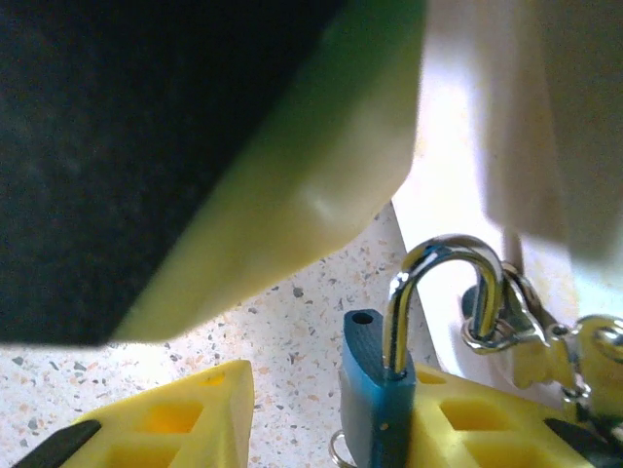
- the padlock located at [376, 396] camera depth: 62 mm.
